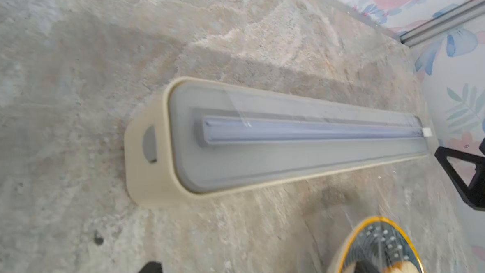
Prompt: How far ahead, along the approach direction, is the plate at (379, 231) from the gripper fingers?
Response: ~130mm

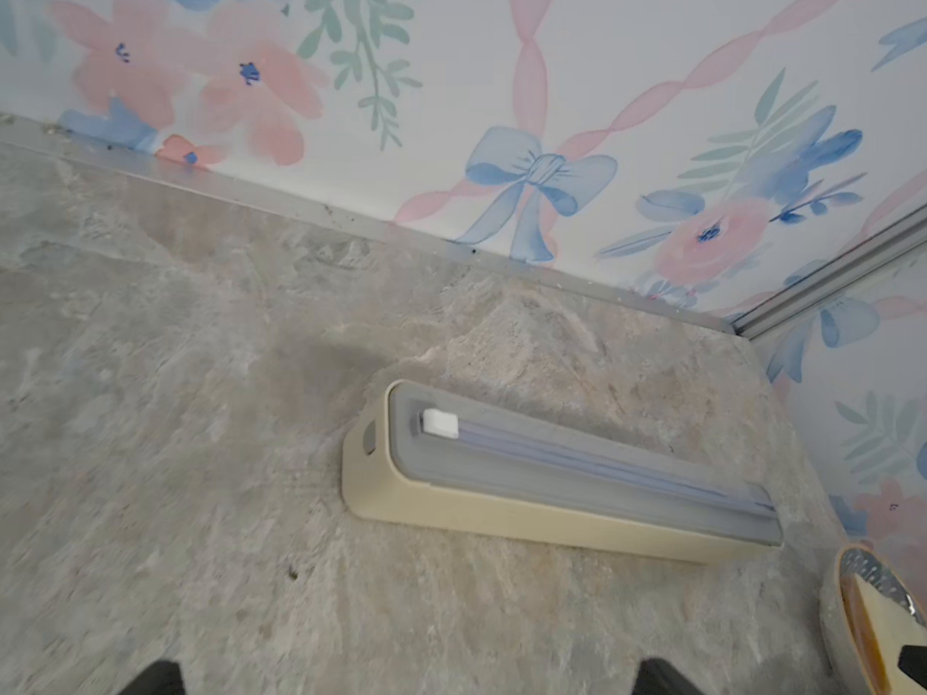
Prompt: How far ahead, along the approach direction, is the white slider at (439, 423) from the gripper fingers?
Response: ~148mm

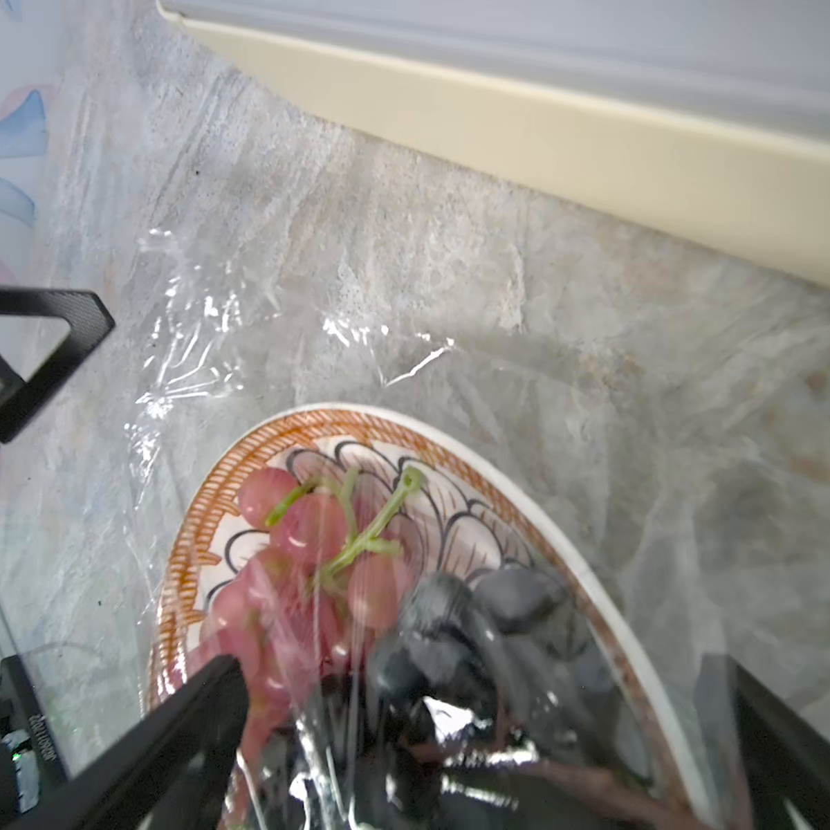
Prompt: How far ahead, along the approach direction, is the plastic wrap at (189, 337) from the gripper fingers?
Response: ~180mm

